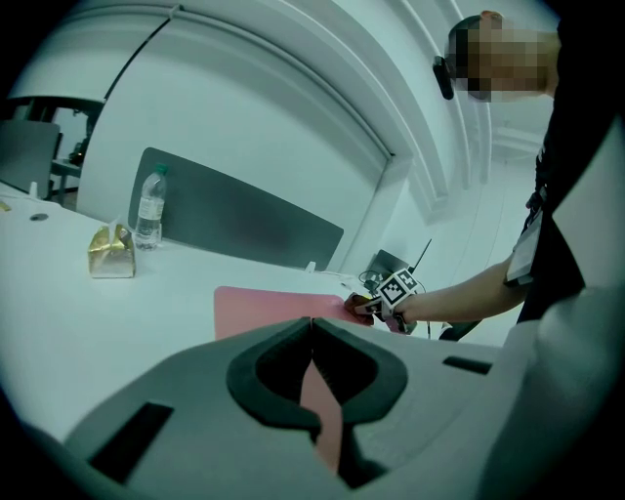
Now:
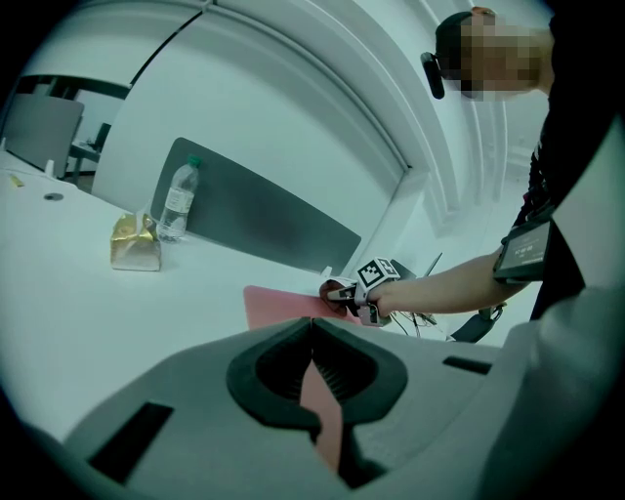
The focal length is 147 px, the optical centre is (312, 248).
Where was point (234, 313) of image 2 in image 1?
[204, 314]
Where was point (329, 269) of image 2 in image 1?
[313, 264]
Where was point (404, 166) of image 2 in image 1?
[387, 155]
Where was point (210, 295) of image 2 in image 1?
[181, 298]
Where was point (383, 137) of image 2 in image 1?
[362, 126]
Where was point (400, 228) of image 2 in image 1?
[387, 217]
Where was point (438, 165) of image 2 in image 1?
[422, 151]
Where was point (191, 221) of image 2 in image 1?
[167, 227]
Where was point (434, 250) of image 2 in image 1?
[423, 237]
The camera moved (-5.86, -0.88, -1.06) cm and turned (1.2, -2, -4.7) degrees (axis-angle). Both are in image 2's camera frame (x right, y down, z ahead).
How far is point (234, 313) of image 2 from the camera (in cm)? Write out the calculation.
Same point in image 1: (204, 314)
Lens distortion: too large to triangulate
Estimated depth ≈ 23.5 cm
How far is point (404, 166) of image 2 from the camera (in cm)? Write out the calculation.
Same point in image 1: (387, 155)
Lens distortion: too large to triangulate
Estimated depth ≈ 104.2 cm
